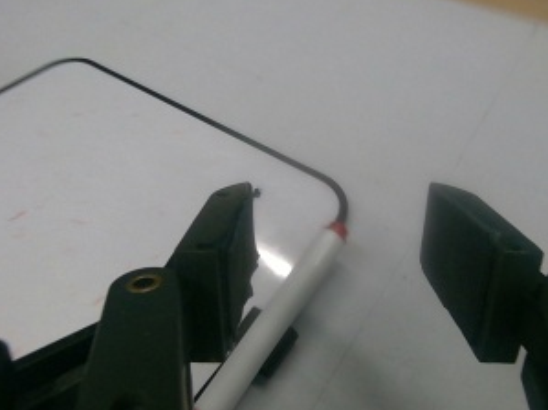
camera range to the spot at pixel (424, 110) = 20.6 cm.
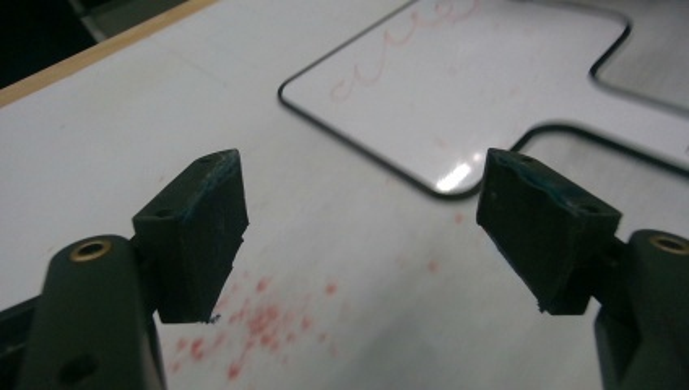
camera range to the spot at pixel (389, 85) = 23.6 cm.
